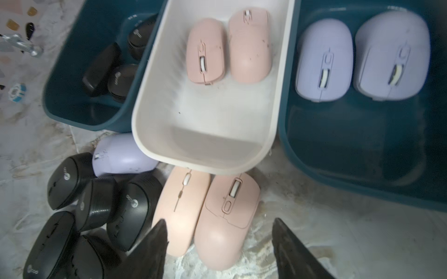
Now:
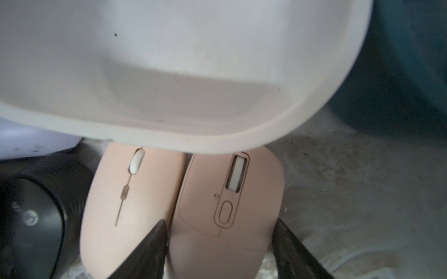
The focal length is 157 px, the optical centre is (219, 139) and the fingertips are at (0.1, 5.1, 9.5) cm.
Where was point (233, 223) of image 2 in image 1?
[231, 211]
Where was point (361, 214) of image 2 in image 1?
[309, 221]
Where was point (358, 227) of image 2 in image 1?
[308, 229]
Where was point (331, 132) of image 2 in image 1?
[291, 171]
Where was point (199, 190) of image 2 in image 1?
[216, 195]
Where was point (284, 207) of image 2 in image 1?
[264, 213]
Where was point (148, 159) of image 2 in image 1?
[192, 178]
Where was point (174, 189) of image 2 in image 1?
[203, 195]
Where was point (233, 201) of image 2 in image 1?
[231, 201]
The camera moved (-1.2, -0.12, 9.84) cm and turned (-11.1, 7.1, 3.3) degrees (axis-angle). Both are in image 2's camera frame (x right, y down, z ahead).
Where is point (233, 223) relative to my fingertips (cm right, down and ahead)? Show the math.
Match in image 1: (231, 211)
Lens distortion: small
Corrected for the turn = (231, 211) rotated by (11.1, -7.1, -3.3) degrees = (214, 176)
Parallax in y = 176 − 223 = -47 px
Pixels from centre = 176 − 139 = 37 px
Depth = (focal length × move down − pixels from centre × move ahead) / parallax = (157 × (-0.12) − 37 × 9.84) / (-47) = (-18.84 − 364.08) / (-47) = -382.92 / (-47) = 8.1 cm
Right of the camera ≈ 0.7 cm
Down from the camera ≈ 4.1 cm
Offset = (right, down, depth) − fingertips = (0.7, 4.1, 8.1) − (0.1, 5.1, 9.5) = (0.6, -1.0, -1.4) cm
Is that point where the fingertips would close? maybe
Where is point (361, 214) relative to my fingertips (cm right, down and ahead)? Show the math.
Match in image 1: (309, 221)
Lens distortion: small
Corrected for the turn = (309, 221) rotated by (11.1, -7.1, -3.3) degrees = (283, 178)
Parallax in x = 283 − 361 = -78 px
Pixels from centre = 283 − 219 = 64 px
Depth = (focal length × move right − pixels from centre × move ahead) / parallax = (157 × (-1.2) − 64 × 9.84) / (-78) = (-188.4 − 629.76) / (-78) = -818.16 / (-78) = 10.5 cm
Right of the camera ≈ 9.5 cm
Down from the camera ≈ 4.7 cm
Offset = (right, down, depth) − fingertips = (9.5, 4.7, 10.5) − (0.1, 5.1, 9.5) = (9.4, -0.4, 1.0) cm
Is that point where the fingertips would close? no
